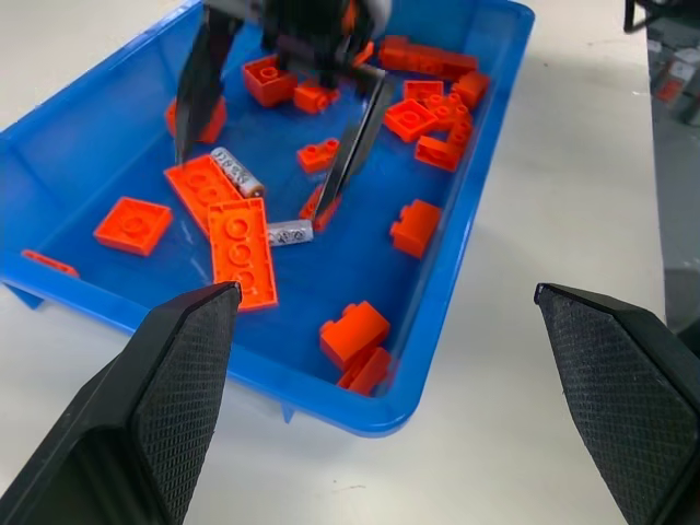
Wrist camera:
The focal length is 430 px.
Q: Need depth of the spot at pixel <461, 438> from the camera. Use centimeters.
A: 19.6 cm.
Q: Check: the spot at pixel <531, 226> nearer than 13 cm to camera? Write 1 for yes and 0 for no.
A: 0
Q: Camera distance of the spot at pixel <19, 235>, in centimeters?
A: 21.8 cm.
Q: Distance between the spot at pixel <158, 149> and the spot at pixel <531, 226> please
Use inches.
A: 9.8 in.
